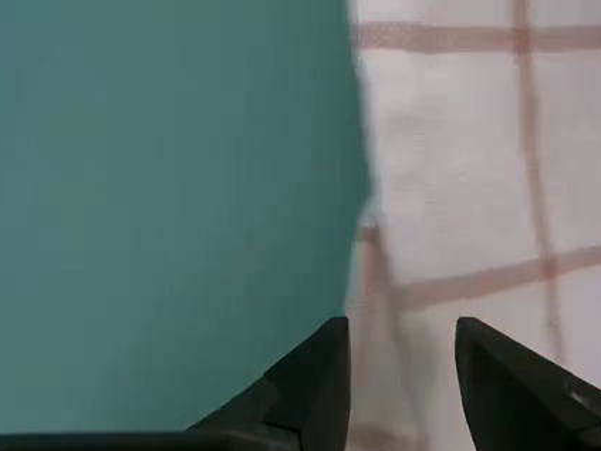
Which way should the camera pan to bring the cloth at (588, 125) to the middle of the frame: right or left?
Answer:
right
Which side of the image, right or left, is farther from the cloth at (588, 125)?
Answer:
left
